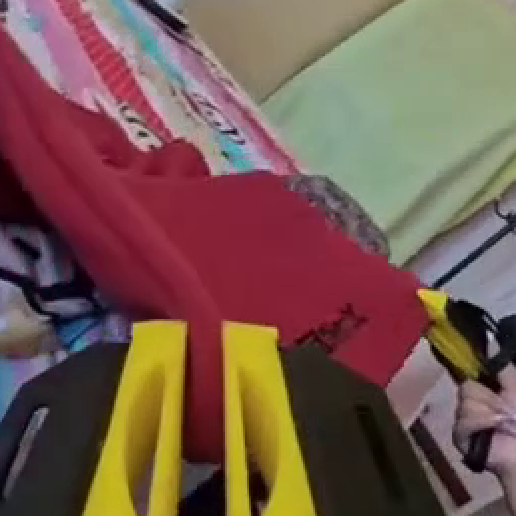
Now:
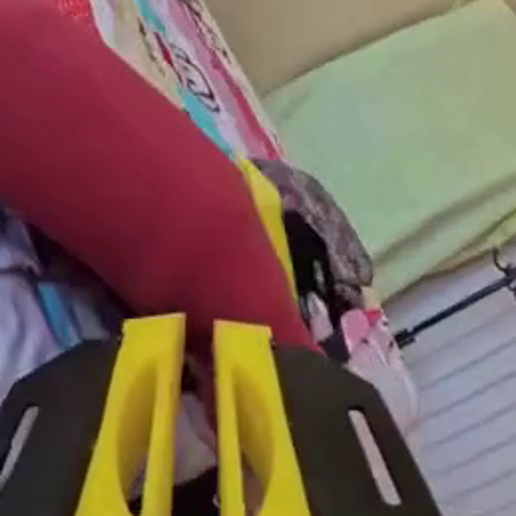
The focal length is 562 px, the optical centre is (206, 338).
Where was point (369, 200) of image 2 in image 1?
[374, 179]
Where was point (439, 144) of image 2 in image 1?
[428, 117]
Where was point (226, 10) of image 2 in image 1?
[220, 39]
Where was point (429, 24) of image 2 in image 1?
[399, 7]
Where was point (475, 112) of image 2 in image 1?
[455, 81]
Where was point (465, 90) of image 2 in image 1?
[442, 63]
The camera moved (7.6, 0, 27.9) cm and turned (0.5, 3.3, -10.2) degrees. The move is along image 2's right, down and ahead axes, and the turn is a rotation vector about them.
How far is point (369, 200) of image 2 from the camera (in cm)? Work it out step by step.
Match in image 1: (374, 179)
Lens distortion: too large to triangulate
Estimated depth ≈ 238.7 cm
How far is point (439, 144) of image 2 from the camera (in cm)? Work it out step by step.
Match in image 1: (428, 117)
Lens distortion: too large to triangulate
Estimated depth ≈ 232.3 cm
